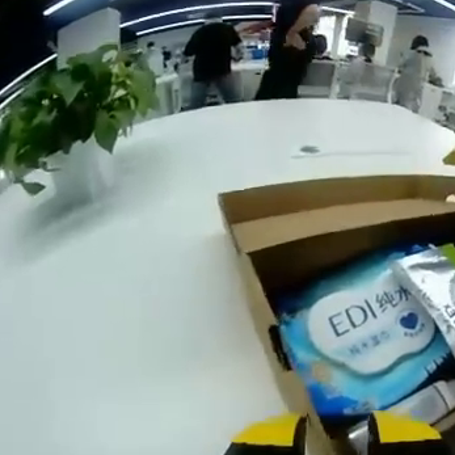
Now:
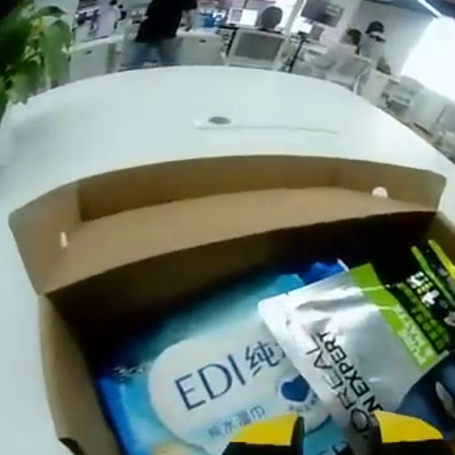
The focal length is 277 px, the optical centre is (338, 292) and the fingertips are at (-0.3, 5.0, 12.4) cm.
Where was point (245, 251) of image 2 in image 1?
[372, 234]
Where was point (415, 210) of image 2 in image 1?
out of view
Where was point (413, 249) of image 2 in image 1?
out of view
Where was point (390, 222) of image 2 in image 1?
out of view
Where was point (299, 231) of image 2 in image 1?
[404, 222]
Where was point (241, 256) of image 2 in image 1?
[370, 237]
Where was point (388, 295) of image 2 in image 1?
out of view
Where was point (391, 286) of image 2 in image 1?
out of view
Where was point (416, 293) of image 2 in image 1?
out of view
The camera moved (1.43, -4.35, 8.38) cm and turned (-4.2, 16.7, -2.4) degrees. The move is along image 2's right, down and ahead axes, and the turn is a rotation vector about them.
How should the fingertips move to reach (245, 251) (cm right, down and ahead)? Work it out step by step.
Match in image 1: (372, 234)
Lens distortion: too large to triangulate
Depth by eye ~ 14.0 cm
Right of the camera ~ -4.9 cm
Down from the camera ~ -2.2 cm
Offset = (right, down, depth) - fingertips = (-4.9, -2.2, 14.0) - (-0.3, 5.0, 12.4) = (-4.6, -7.2, 1.6) cm
Between the fingers? no
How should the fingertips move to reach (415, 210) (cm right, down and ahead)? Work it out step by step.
Match in image 1: out of view, so can't triangulate
Depth by eye ~ 22.0 cm
Right of the camera ~ 6.5 cm
Down from the camera ~ -6.9 cm
Offset = (right, down, depth) - fingertips = (6.5, -6.9, 22.0) - (-0.3, 5.0, 12.4) = (6.8, -11.9, 9.6) cm
Between the fingers? no
